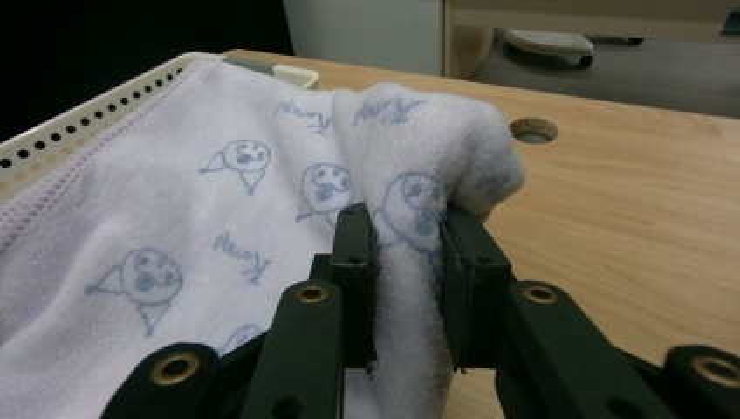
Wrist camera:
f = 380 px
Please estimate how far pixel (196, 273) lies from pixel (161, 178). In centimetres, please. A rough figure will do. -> Roughly 4 centimeters.
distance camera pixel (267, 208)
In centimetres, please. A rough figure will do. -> Maybe 12 centimeters.
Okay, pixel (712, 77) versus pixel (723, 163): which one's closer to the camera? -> Pixel (723, 163) is in front.
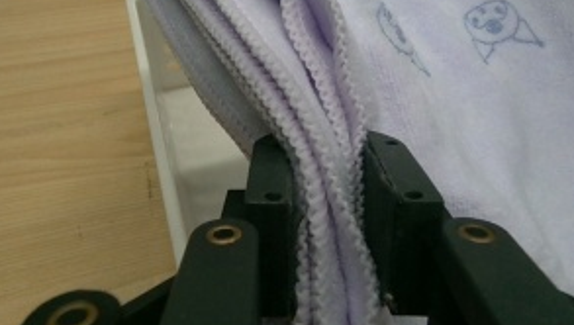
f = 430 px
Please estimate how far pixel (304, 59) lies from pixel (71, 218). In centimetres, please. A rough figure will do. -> Roughly 22 centimeters.
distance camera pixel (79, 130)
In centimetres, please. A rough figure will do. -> Maybe 30 centimeters.
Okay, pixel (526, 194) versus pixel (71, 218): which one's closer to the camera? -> Pixel (526, 194) is in front.
